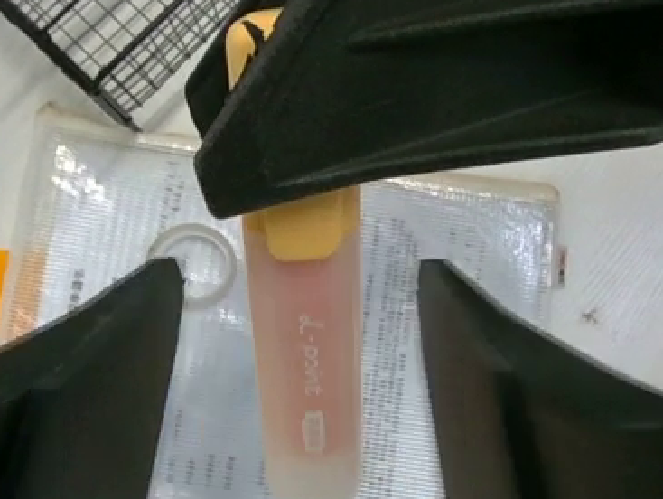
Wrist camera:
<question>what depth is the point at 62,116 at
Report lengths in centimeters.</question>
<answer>42.4 centimeters</answer>
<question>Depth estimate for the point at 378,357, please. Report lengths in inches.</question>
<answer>17.0 inches</answer>
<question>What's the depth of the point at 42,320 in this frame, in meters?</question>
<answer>0.420 meters</answer>
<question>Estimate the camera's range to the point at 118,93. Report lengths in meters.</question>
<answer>0.430 meters</answer>
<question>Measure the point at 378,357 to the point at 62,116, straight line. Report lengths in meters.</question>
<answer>0.241 meters</answer>
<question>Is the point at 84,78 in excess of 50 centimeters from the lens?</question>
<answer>nope</answer>
